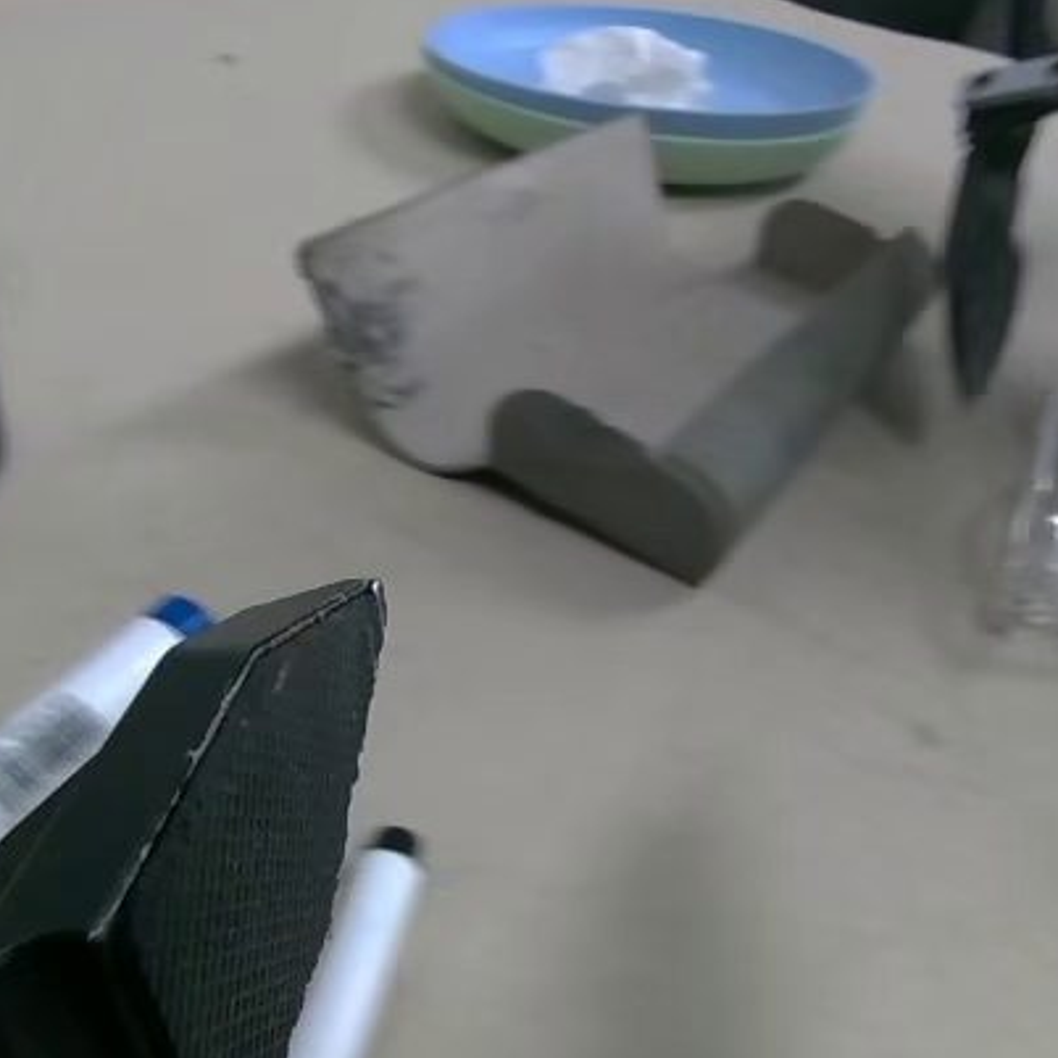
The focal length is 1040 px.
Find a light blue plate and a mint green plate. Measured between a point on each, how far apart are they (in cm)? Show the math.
Light blue plate: at (782, 85), depth ≈ 45.8 cm
Mint green plate: at (698, 159), depth ≈ 36.6 cm
Offset in the image plane ≈ 7.8 cm
Depth offset = 45.8 - 36.6 = 9.2 cm
Distance = √(offset in the image plane² + depth offset²) = √(7.8² + 9.2²) = 12.1 cm
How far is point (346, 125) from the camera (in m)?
0.40
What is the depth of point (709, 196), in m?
0.39
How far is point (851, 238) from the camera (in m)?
0.30
